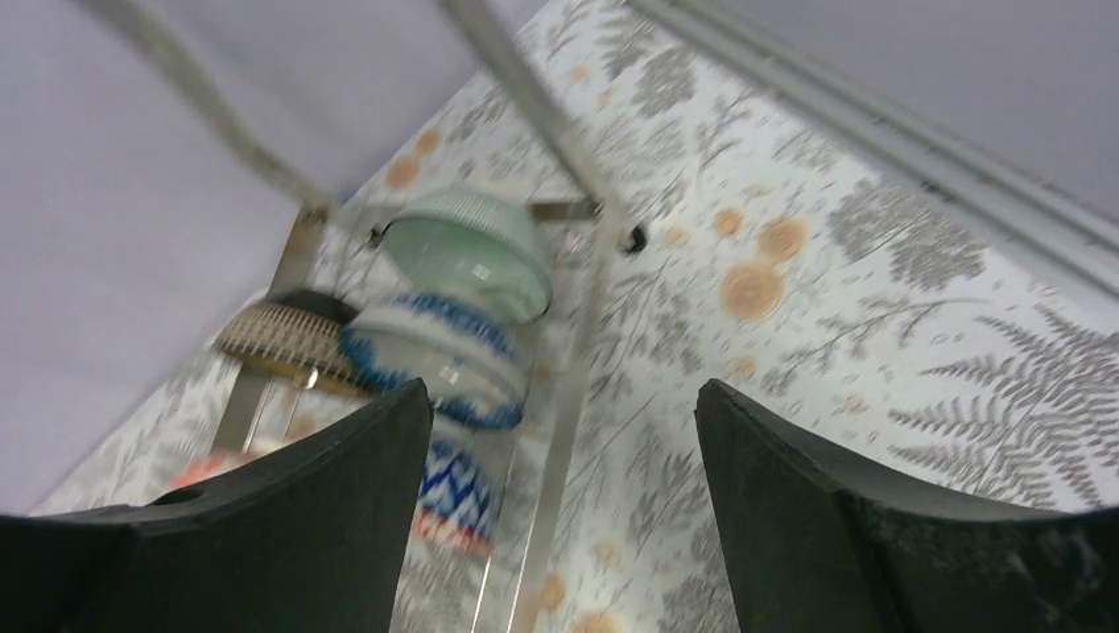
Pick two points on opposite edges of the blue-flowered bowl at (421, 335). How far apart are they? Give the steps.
True size ≈ 10.2 cm
Edge pixels: (357, 316), (525, 390)
Apparent size = sqrt((525 - 357)^2 + (390 - 316)^2) = 184 px
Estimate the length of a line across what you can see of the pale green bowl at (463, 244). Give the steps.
True size ≈ 9.7 cm
Edge pixels: (395, 219), (549, 277)
Apparent size = sqrt((549 - 395)^2 + (277 - 219)^2) = 165 px
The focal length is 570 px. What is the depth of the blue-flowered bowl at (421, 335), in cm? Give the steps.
Depth = focal length * true size / apparent size = 570 * 10.2 / 184 = 31.6 cm
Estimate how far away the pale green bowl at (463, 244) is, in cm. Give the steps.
Depth = focal length * true size / apparent size = 570 * 9.7 / 165 = 33.5 cm
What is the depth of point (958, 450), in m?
0.300
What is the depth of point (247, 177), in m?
0.514
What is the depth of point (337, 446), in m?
0.098
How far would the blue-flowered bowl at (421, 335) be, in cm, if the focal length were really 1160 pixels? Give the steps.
Depth = focal length * true size / apparent size = 1160 * 10.2 / 184 = 64.3 cm
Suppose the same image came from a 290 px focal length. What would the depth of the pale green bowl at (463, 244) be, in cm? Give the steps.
Depth = focal length * true size / apparent size = 290 * 9.7 / 165 = 17.0 cm
